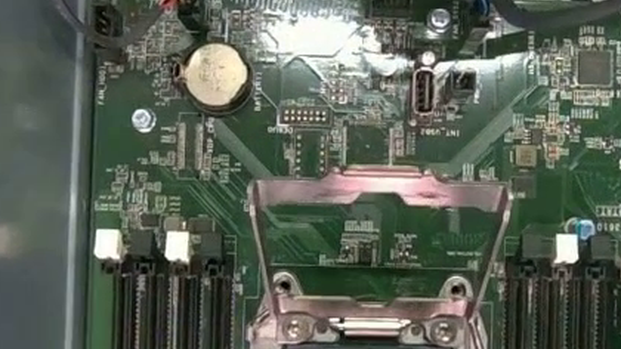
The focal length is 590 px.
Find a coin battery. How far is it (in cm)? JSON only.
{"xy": [209, 74], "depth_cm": 18.3}
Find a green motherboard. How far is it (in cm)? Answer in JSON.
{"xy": [340, 119], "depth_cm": 19.1}
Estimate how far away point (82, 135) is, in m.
0.184
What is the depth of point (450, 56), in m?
0.192
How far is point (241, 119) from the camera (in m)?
0.190
